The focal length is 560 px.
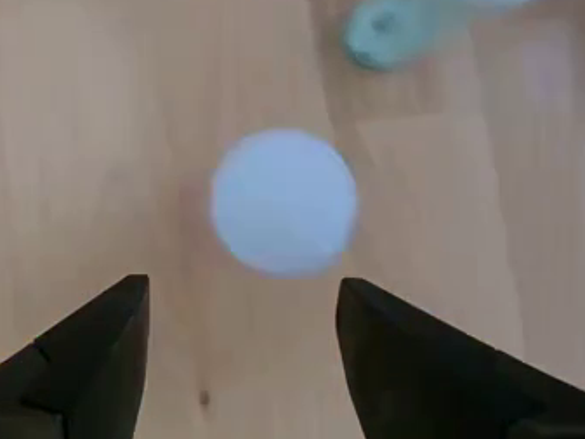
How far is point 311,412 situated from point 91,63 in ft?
0.391

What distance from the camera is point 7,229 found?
14.8 centimetres

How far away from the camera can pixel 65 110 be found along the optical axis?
152mm

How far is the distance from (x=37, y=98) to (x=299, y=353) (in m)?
0.105

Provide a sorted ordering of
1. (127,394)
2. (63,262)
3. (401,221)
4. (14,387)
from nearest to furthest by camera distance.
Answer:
(14,387) → (127,394) → (63,262) → (401,221)

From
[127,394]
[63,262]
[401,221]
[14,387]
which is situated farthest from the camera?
[401,221]

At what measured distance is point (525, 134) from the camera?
0.183 meters

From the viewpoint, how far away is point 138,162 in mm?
156

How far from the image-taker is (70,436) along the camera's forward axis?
5.8cm

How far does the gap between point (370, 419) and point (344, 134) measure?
95 millimetres

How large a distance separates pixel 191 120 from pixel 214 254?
0.128 feet

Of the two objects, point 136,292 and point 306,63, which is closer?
point 136,292

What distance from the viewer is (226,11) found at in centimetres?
16.3

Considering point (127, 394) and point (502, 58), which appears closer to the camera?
point (127, 394)

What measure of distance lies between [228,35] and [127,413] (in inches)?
4.51

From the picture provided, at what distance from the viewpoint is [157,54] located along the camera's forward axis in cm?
15.8

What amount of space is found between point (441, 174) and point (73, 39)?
115 mm

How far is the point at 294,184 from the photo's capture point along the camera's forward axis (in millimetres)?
103

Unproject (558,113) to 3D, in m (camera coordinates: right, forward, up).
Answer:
(0.079, 0.185, 0.032)

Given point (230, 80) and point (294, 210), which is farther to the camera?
point (230, 80)

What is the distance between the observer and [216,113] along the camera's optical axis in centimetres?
16.1

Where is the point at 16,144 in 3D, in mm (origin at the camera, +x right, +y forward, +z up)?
(-78, 149, 21)

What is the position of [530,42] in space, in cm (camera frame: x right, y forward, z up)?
(7.1, 18.4, 5.4)
